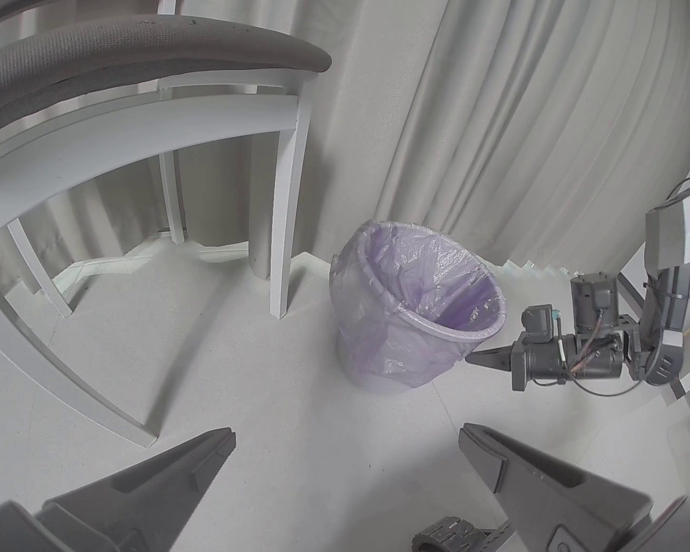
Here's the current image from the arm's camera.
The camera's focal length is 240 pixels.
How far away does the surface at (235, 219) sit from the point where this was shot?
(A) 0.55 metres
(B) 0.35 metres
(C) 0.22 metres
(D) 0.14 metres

A

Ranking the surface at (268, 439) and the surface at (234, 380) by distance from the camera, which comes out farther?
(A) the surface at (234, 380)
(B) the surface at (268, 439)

A

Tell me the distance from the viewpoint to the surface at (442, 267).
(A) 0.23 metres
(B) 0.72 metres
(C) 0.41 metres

C

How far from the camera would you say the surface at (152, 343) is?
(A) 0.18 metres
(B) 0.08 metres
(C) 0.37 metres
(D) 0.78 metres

C

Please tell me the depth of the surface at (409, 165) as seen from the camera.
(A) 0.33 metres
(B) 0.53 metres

B

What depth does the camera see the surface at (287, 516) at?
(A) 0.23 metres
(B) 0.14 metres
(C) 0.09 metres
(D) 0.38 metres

A

